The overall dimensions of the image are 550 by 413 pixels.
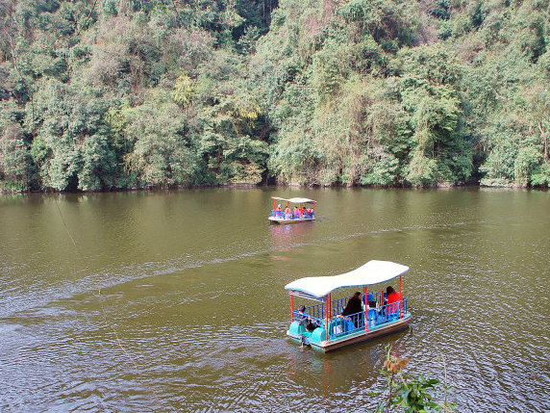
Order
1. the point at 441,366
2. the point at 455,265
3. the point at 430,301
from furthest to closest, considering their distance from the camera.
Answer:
the point at 455,265
the point at 430,301
the point at 441,366

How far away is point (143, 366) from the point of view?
45.6 ft

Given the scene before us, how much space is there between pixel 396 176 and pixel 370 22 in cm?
2151

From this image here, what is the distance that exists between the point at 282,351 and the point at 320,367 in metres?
1.43

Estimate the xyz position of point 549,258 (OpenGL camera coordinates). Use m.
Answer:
(14.28, -2.70, -23.80)

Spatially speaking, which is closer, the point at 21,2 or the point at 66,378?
the point at 66,378

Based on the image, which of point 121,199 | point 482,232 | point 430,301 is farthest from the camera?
point 121,199

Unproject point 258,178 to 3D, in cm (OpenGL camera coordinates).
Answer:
(-236, 395, -6647)

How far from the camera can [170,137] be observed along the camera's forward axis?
6073 centimetres

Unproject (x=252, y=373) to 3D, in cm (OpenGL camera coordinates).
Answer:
(-63, -470, -1328)

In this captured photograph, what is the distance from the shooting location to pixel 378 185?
203 feet

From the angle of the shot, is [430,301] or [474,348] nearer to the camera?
[474,348]

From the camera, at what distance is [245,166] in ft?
222

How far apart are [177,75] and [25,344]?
59393 millimetres

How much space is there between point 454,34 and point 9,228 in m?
73.1

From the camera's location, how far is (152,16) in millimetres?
73790

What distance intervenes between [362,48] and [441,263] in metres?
46.1

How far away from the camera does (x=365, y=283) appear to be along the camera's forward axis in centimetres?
1516

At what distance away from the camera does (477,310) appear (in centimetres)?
1726

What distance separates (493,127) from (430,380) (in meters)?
60.6

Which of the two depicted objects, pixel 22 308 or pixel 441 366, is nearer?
pixel 441 366

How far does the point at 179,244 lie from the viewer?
28.7 metres

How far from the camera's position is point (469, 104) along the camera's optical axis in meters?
62.3
